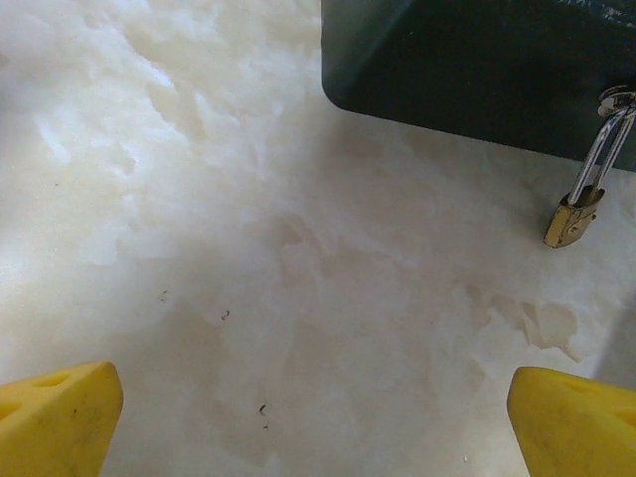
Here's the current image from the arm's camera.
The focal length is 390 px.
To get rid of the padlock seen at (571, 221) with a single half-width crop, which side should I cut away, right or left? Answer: right
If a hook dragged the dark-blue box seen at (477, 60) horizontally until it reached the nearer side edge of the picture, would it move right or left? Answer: right
